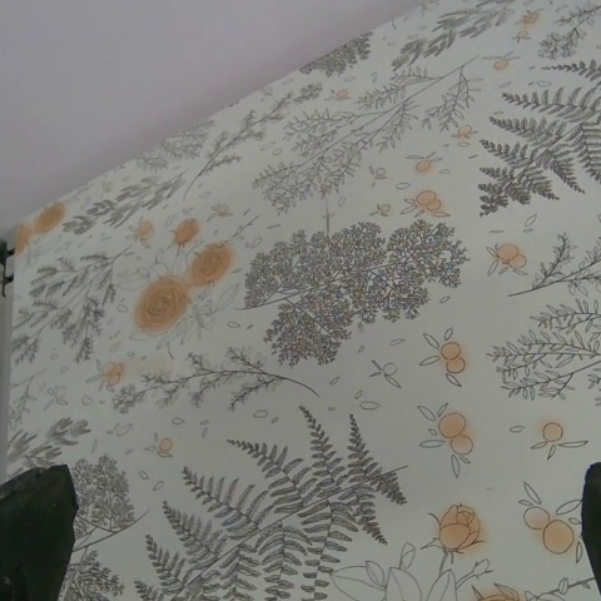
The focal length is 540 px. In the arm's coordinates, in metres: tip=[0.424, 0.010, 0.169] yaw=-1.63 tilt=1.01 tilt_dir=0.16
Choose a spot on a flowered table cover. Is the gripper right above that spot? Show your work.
Flowered table cover: at (458, 278)
Going straight down, the gripper lands at: (454, 567)
Offset right in the image ≈ 0.020 m
Offset up in the image ≈ 0.134 m
Image right, in the arm's axes = (cos(yaw), sin(yaw)) = (cos(-1.63), sin(-1.63)) = (-0.059, -0.998)
Image up, in the arm's axes = (-sin(yaw), cos(yaw)) = (0.998, -0.059)
Move = offset right · image right + offset up · image up = 0.020 · (-0.059, -0.998) + 0.134 · (0.998, -0.059) = (0.133, -0.028) m
Goal = tip + move = (0.424, 0.010) + (0.133, -0.028) = (0.557, -0.018) m
Distance to move = √(0.133² + (-0.028)²) = 0.136 m
Lined up (within 0.02 m)? 0.136 ≥ 0.02, so no
